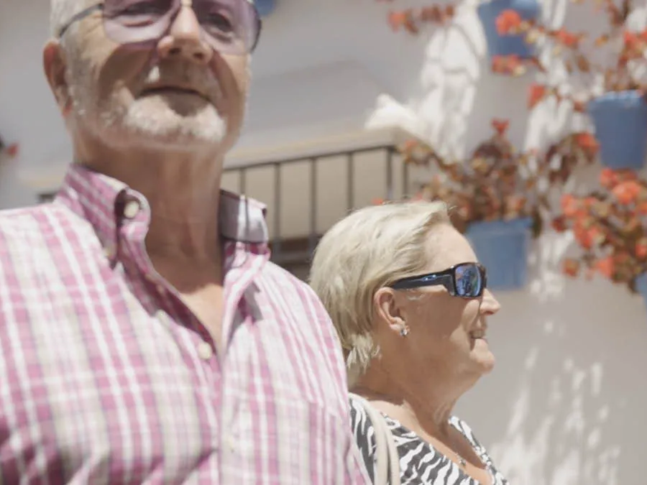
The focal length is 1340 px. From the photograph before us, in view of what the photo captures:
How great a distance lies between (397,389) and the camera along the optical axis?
256 centimetres

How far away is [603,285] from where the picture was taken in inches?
208

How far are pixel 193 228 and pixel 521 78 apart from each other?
4.15 metres

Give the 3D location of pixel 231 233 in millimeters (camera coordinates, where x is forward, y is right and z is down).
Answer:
(1703, -117, -12)

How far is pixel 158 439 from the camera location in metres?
1.41

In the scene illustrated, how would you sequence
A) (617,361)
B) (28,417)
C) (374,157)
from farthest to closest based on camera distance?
(374,157) → (617,361) → (28,417)

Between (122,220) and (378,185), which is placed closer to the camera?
(122,220)

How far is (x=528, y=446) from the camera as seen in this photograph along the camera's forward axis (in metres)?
5.31

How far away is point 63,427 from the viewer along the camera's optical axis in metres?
1.37

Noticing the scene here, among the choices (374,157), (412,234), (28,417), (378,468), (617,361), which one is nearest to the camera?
(28,417)

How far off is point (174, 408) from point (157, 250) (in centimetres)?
25

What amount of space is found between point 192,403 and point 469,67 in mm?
4503

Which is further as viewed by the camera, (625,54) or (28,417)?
(625,54)

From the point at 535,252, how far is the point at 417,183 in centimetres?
62

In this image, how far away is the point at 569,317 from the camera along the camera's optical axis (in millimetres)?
5337

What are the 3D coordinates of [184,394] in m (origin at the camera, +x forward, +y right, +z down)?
(1.46, -0.15, 0.17)

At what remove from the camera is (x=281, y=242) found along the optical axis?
257 inches

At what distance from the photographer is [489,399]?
543 centimetres

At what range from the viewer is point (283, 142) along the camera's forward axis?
6062 millimetres

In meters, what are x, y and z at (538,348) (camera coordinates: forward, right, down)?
(5.37, 0.86, 0.43)

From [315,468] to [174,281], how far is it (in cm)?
28

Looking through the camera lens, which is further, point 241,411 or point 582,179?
point 582,179

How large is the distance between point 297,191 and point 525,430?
1.82m
